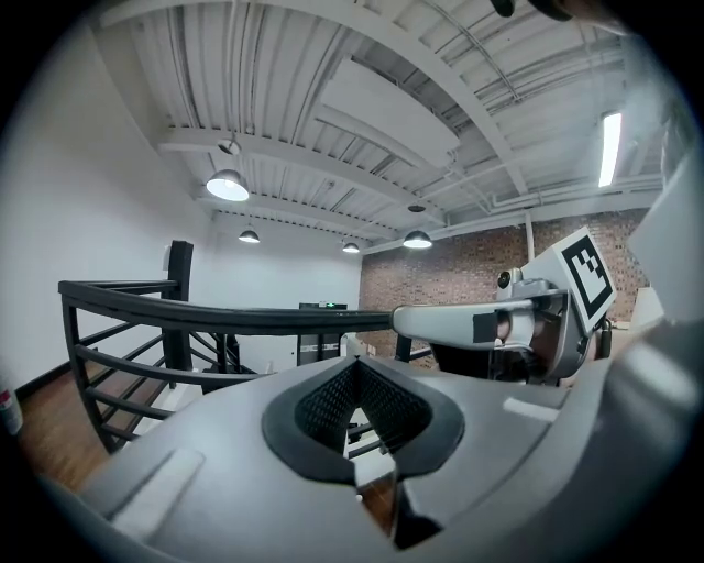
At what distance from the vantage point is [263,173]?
8.695 feet

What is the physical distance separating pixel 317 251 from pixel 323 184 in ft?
10.375

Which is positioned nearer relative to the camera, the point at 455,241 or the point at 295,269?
the point at 455,241

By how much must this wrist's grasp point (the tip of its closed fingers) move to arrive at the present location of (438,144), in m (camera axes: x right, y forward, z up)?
(0.937, 1.319, 1.519)

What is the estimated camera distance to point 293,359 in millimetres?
5577

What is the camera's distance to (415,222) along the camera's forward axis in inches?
179.85

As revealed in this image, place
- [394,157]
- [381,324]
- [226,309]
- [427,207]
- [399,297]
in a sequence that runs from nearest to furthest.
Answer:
[226,309] → [381,324] → [394,157] → [427,207] → [399,297]

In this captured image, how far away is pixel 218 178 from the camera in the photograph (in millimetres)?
1271

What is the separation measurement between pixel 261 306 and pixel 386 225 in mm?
4851

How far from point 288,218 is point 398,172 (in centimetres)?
386.3

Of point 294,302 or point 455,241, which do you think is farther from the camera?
point 294,302

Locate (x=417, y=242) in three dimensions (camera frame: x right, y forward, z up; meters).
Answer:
(1.147, 2.811, 0.610)

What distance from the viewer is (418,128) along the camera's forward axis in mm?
1273

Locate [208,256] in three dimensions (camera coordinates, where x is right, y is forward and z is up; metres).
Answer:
(-4.449, 4.151, 0.614)

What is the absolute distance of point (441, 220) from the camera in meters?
3.550

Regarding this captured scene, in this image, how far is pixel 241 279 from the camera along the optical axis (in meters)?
4.733

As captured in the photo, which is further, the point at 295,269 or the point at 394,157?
the point at 295,269

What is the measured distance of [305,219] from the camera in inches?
202.03

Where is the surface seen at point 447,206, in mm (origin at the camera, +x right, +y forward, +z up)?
(2167, 3358, 1627)

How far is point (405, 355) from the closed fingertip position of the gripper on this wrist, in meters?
0.733

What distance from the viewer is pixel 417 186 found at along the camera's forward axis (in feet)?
9.272

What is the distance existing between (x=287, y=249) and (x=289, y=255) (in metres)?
0.240

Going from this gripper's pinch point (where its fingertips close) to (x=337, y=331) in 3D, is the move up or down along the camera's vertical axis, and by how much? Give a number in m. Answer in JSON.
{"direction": "down", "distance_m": 0.139}

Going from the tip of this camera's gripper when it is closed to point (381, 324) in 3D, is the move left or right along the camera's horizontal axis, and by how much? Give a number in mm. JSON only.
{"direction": "right", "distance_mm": 105}

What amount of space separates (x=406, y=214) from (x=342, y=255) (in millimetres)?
3126

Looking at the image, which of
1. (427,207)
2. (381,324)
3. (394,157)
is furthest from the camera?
(427,207)

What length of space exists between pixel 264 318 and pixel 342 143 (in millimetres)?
2537
